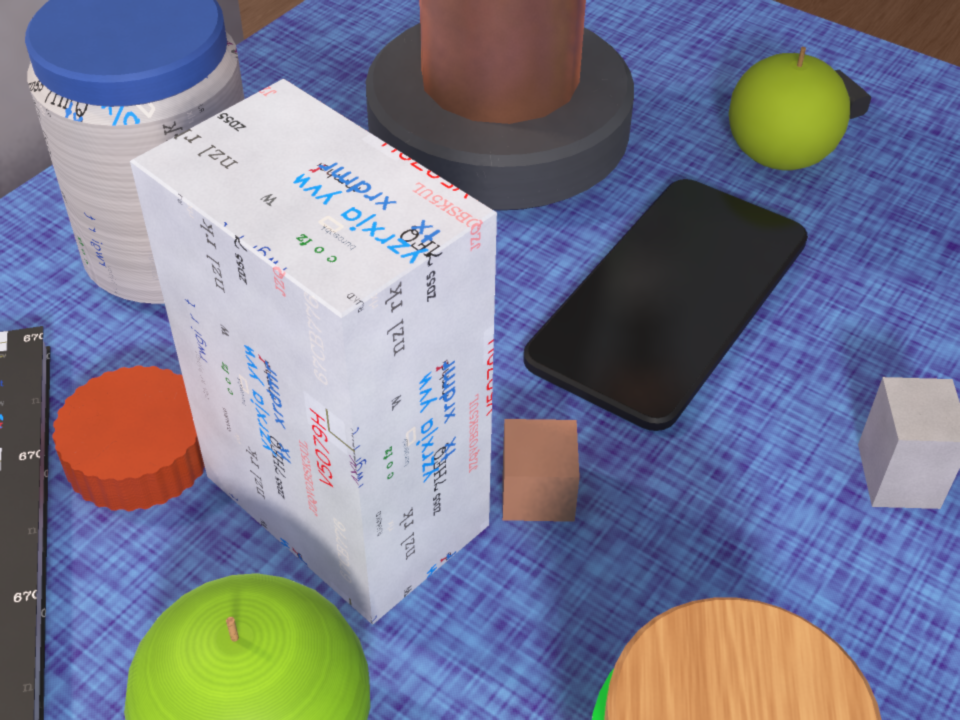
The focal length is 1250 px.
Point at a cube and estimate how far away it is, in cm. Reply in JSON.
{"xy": [540, 470], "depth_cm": 48.2}
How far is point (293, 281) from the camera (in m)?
0.36
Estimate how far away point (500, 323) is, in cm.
57.7
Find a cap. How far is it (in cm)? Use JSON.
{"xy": [129, 439], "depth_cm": 50.2}
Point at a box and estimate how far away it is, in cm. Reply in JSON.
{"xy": [330, 336], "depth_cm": 36.0}
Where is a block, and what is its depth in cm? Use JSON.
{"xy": [911, 443], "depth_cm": 47.8}
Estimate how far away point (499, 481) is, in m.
0.52
